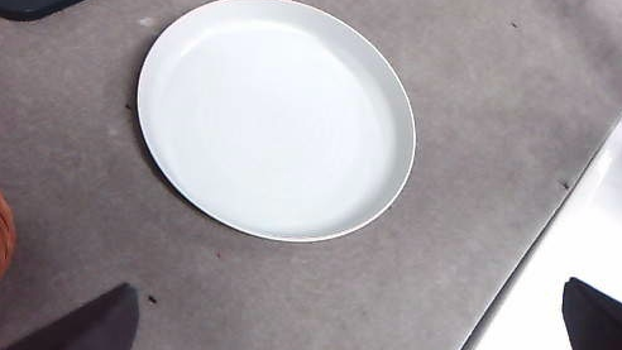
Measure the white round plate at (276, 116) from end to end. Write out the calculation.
Real size ~ 18.8 cm
Opposite edges: (148, 54), (404, 182)
Apparent size = sqrt((404 - 148)**2 + (182 - 54)**2) = 286 px
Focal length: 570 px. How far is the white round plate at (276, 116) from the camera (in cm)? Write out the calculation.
Distance from the camera = focal length * real size / apparent size = 570 * 18.8 / 286 = 37.5 cm
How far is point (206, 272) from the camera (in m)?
0.333
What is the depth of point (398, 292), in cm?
37.0
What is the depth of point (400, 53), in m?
0.468
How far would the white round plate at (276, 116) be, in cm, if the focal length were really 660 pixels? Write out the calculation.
Distance from the camera = focal length * real size / apparent size = 660 * 18.8 / 286 = 43.4 cm
